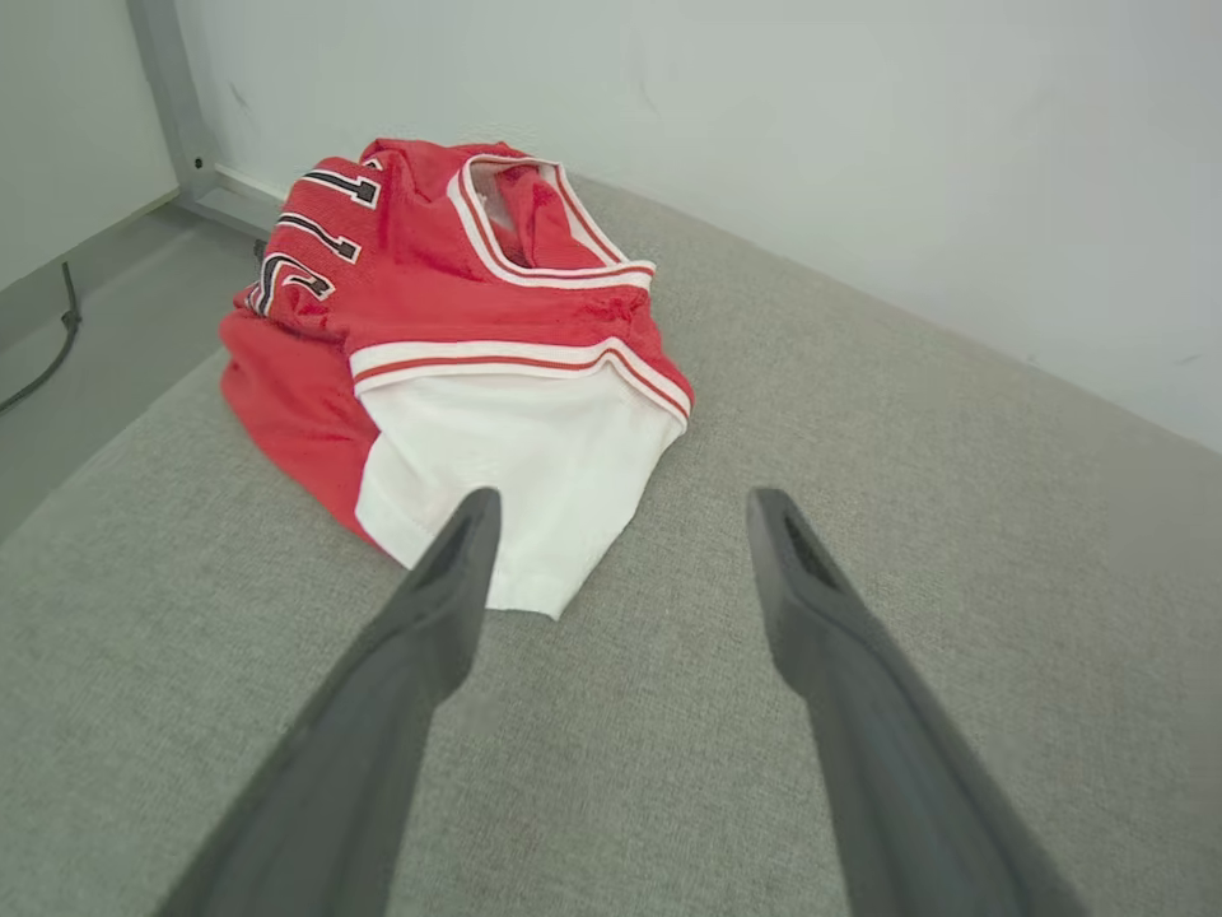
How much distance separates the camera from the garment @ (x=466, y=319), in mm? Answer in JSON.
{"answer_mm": 272}

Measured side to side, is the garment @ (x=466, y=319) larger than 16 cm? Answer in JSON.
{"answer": true}

